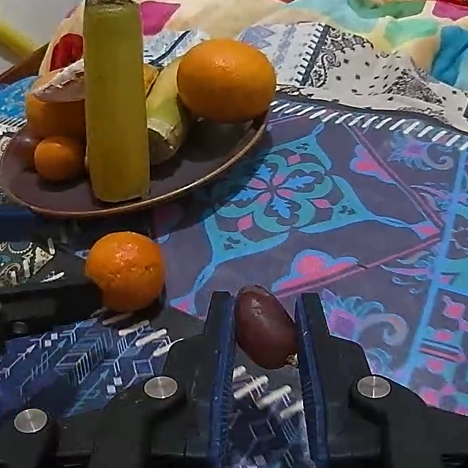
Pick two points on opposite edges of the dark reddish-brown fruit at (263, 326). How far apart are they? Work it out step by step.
True size ≈ 2.5 cm
Endpoints: (254, 285), (274, 370)
Apparent size = √((274 - 254)² + (370 - 285)²) = 87 px
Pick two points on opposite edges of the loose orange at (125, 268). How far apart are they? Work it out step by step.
True size ≈ 3.7 cm
Endpoints: (112, 233), (141, 311)
Apparent size = √((141 - 112)² + (311 - 233)²) = 83 px
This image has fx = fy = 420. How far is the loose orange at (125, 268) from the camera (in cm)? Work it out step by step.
Depth = focal length × true size / apparent size = 420 × 3.7 / 83 = 18.7 cm
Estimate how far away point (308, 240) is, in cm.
21.4
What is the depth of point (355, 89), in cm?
43.6
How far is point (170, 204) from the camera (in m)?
0.24
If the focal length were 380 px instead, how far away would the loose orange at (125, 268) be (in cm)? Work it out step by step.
Depth = focal length × true size / apparent size = 380 × 3.7 / 83 = 16.9 cm
